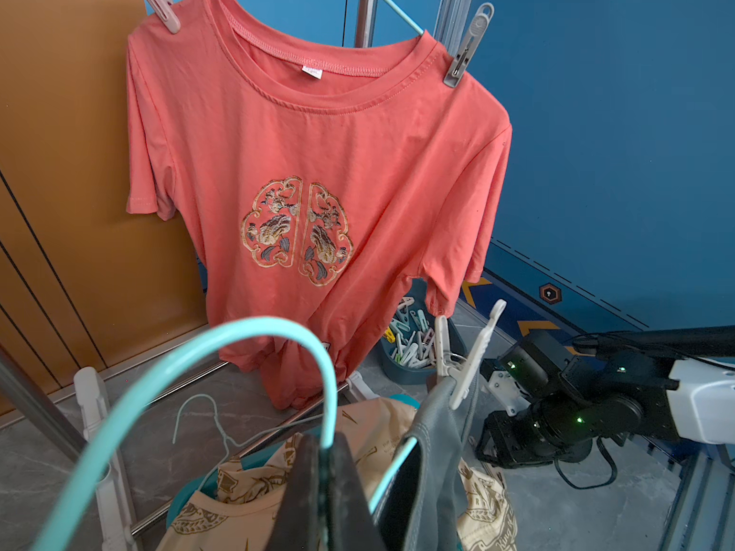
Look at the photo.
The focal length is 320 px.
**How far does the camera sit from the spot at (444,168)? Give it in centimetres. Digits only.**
33.6

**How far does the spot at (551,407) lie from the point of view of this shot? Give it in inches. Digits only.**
17.0

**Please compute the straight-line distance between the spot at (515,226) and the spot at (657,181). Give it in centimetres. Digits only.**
23.4

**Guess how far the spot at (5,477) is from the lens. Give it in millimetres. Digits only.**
400

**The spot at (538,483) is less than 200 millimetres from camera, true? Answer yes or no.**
no

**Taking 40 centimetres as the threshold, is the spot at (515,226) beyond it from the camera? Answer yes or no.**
yes

